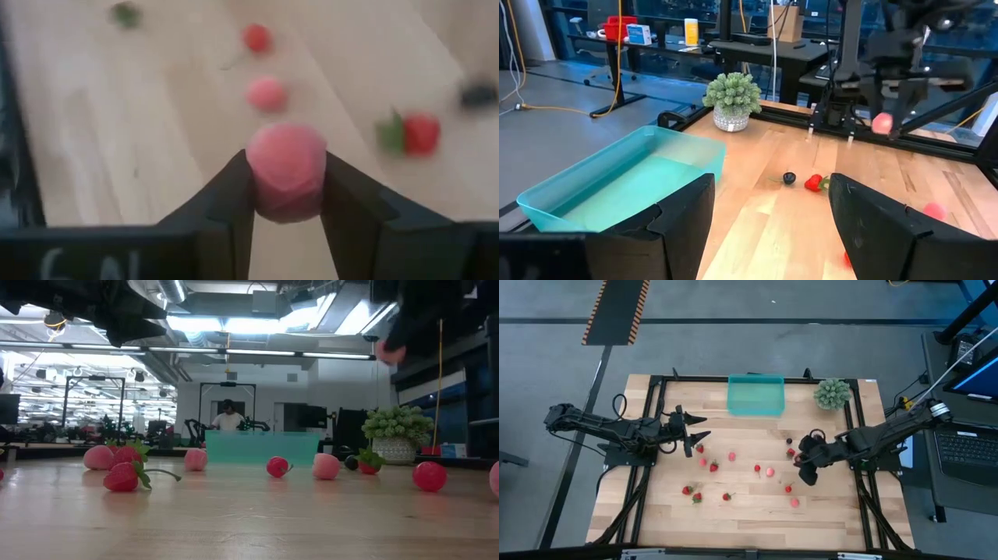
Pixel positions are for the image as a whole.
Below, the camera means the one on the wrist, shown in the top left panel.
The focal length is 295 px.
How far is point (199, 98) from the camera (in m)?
0.29
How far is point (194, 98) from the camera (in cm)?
29.3
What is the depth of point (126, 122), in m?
0.31
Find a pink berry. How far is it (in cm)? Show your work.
Pixel: (285, 170)
Opposite edges: (286, 122), (286, 222)
Apparent size = 222 − 122 = 100 px
Real size ≈ 3.1 cm
Depth = focal length × real size ÷ apparent size = 295 × 3.1 ÷ 100 = 9.1 cm
